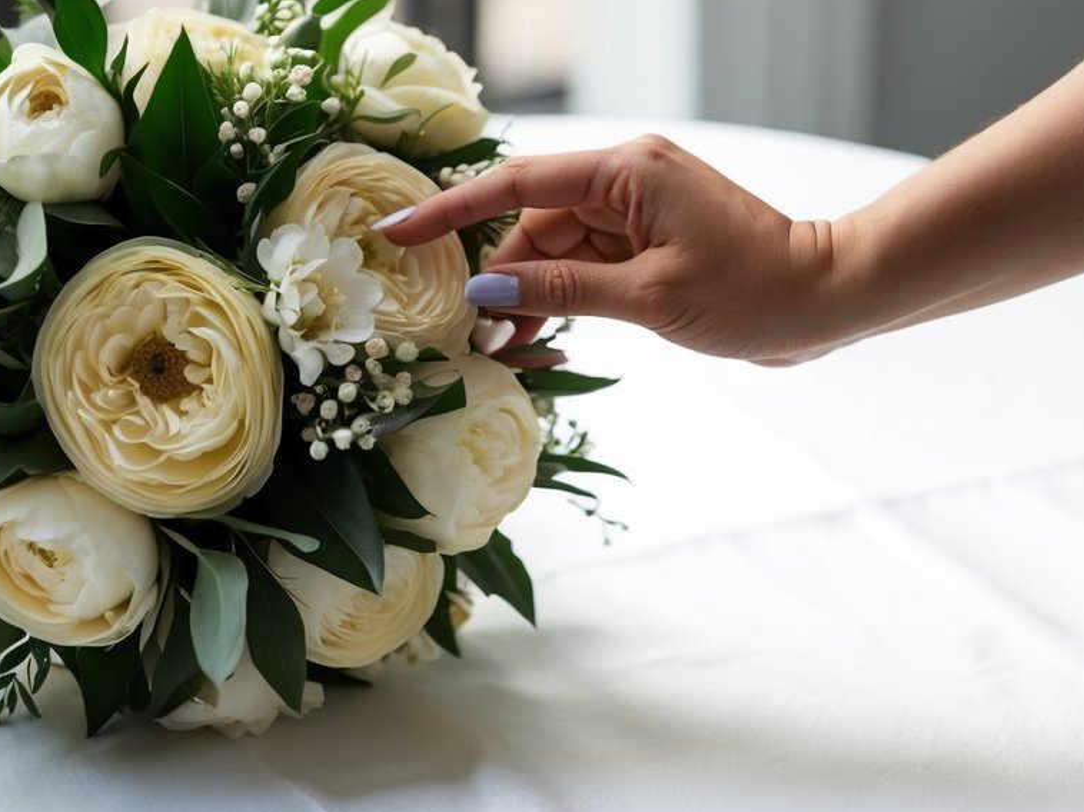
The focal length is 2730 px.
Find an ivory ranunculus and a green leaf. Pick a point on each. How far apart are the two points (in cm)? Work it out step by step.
Ivory ranunculus: pixel (160, 380), depth ≈ 92.3 cm
Green leaf: pixel (273, 631), depth ≈ 96.4 cm
Difference across the image ≈ 9.3 cm
Depth difference = 96.4 - 92.3 = 4.1 cm
Distance = sqrt(difference across the image^2 + depth difference^2) = sqrt(9.3^2 + 4.1^2) = 10.2 cm
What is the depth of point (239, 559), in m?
0.95
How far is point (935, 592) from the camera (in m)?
1.11
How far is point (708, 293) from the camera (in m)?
1.04
